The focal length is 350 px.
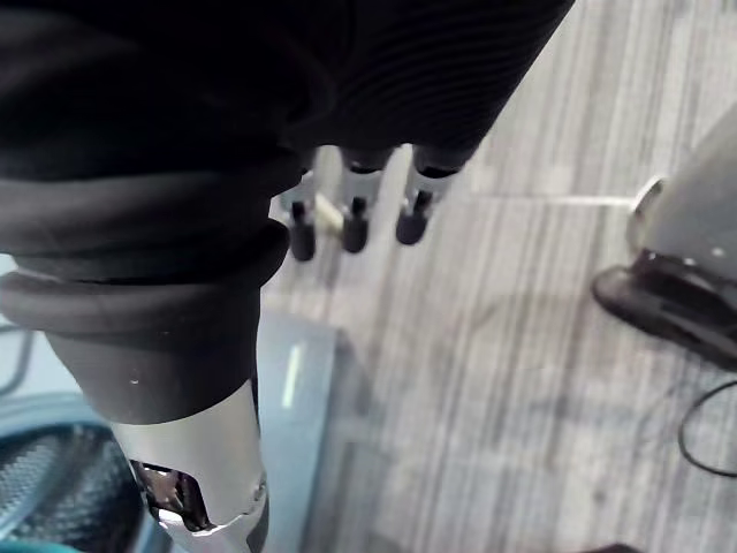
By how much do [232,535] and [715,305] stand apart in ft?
1.747

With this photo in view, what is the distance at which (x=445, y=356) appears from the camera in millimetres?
600

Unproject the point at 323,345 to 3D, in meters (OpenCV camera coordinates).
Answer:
(-0.059, 0.089, 0.568)

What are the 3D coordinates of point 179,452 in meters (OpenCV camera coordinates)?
(-0.036, 0.032, 0.069)

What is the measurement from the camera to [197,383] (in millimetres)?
65

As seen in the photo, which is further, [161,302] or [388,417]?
[388,417]

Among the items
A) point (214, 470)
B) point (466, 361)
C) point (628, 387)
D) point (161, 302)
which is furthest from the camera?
point (466, 361)

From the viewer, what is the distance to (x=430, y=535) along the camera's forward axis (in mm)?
567

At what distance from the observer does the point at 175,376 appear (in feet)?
0.203

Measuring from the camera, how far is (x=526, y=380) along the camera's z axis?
53.3 centimetres

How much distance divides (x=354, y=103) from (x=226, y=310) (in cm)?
4.4

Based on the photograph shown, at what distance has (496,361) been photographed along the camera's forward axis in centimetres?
55.7

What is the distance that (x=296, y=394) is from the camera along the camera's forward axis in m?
0.525

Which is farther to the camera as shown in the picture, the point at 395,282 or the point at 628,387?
the point at 395,282

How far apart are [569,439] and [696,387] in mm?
168

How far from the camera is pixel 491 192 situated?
60.3cm

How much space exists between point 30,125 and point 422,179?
11.7 centimetres

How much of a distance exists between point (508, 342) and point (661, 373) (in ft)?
0.626

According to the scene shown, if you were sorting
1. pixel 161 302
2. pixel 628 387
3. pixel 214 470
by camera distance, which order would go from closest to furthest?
pixel 161 302
pixel 214 470
pixel 628 387

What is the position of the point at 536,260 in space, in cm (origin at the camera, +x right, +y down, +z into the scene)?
(28.1, -4.7, 55.2)

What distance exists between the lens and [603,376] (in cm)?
48.8

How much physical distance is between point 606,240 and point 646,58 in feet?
0.952

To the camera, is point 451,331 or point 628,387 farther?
point 451,331
